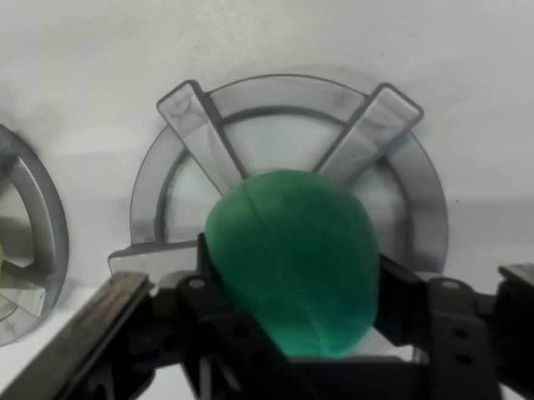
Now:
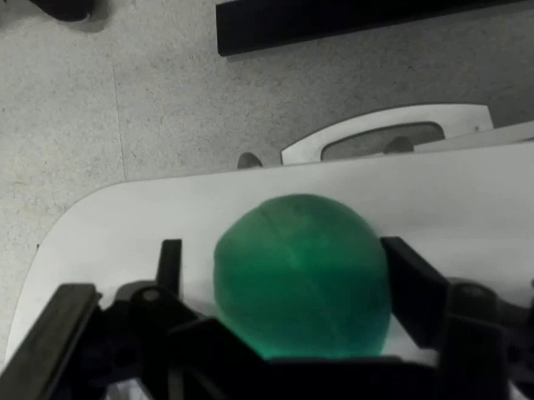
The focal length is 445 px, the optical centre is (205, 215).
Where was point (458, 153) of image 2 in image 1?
out of view
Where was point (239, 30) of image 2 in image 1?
out of view
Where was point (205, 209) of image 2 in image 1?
out of view
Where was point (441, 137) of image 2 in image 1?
out of view
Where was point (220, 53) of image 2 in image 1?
out of view
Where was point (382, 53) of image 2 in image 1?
out of view
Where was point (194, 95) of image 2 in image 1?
out of view
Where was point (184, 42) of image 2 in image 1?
out of view
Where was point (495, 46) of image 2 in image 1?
out of view
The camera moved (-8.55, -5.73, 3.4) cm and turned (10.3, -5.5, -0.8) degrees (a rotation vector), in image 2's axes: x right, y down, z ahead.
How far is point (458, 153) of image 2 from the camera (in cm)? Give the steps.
In image 1: out of view, so can't triangulate
Depth by eye ≈ 18.3 cm
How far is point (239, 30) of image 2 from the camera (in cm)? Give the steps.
In image 1: out of view, so can't triangulate
Depth by eye ≈ 65.2 cm
